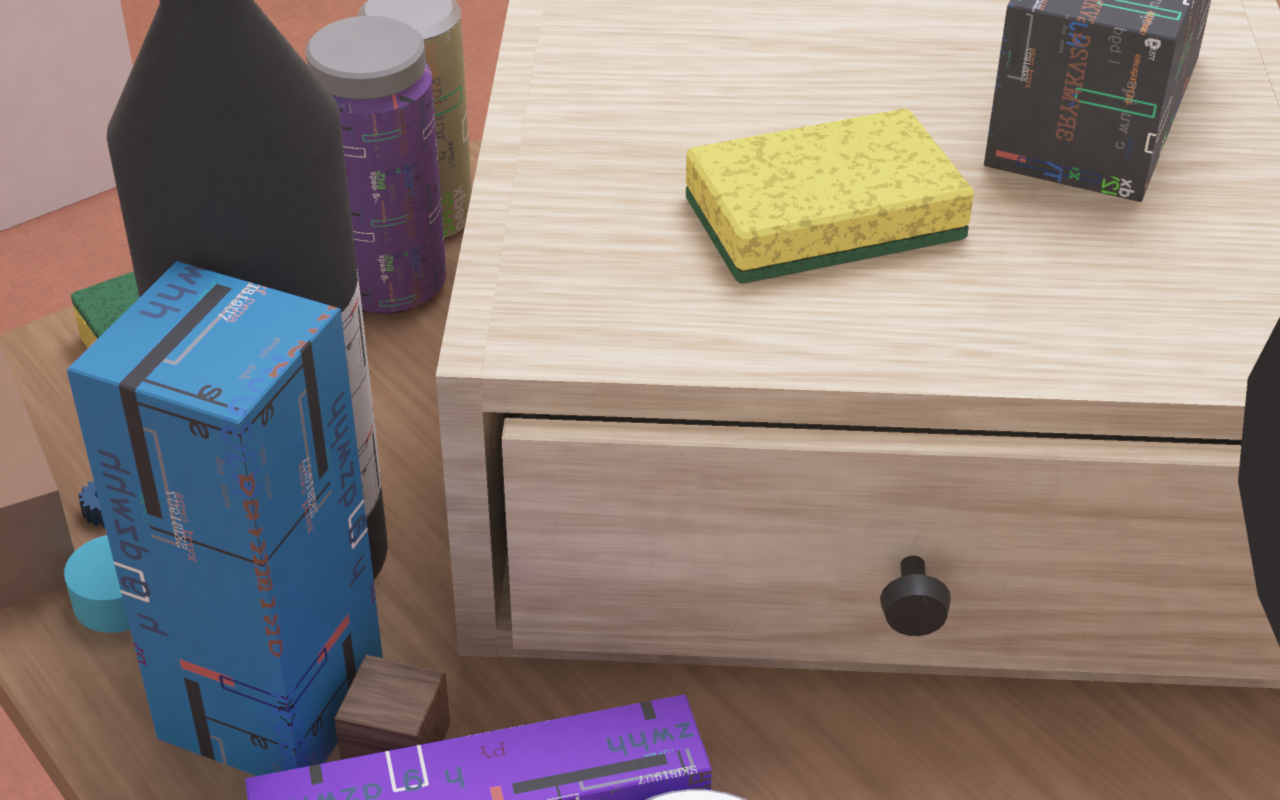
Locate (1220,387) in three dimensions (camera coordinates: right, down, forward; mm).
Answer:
(221, -5, 745)

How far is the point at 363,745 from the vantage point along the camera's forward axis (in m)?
0.788

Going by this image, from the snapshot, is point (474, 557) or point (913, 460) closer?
point (913, 460)

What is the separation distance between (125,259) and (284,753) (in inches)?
57.46

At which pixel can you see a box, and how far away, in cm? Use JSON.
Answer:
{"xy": [1091, 89], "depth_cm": 81.1}

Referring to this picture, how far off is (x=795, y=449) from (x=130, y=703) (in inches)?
12.16

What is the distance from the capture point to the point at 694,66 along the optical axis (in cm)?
91.7

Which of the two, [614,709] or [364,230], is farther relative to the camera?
[364,230]

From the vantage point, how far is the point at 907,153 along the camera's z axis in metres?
0.818

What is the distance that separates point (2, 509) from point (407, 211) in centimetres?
25.8

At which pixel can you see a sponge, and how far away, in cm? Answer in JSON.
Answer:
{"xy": [826, 195], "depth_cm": 79.5}

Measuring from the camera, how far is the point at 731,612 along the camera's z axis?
31.83 inches

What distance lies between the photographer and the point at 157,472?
69.8cm

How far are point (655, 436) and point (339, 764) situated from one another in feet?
0.588

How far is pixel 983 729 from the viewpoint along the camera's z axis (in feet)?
2.699

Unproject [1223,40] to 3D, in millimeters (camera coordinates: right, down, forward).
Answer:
(280, -172, 937)

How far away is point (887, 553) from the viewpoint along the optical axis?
2.563 ft

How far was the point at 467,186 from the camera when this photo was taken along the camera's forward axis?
3.512 ft

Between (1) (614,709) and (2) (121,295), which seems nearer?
(1) (614,709)
